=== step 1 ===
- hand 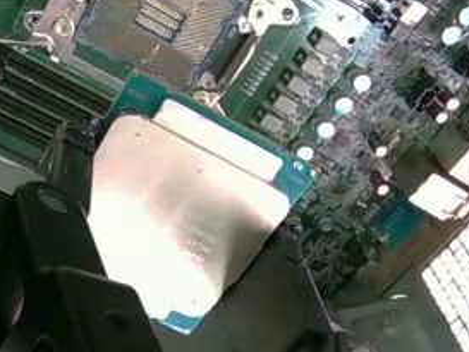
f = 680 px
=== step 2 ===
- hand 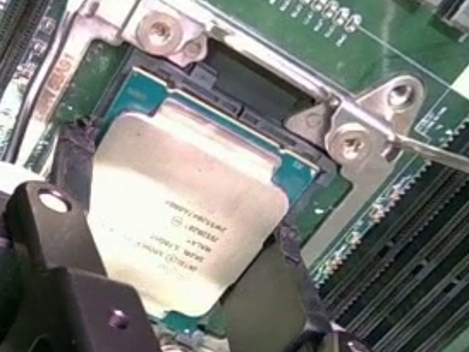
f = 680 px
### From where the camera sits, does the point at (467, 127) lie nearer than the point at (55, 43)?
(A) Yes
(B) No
B

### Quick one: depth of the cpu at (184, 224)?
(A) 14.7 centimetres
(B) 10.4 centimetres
A

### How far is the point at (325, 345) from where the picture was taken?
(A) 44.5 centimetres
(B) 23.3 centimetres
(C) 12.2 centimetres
C

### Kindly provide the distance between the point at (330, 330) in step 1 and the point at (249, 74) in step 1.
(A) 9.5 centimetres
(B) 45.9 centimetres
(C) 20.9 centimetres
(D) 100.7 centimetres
C

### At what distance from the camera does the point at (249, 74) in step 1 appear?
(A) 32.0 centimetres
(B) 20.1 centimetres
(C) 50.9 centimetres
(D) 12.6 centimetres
A

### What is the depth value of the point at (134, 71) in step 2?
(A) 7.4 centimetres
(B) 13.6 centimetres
B

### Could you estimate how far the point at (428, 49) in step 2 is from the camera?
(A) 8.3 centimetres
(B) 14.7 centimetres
B

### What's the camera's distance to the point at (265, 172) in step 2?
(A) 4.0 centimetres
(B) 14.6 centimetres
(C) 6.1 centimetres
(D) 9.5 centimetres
B

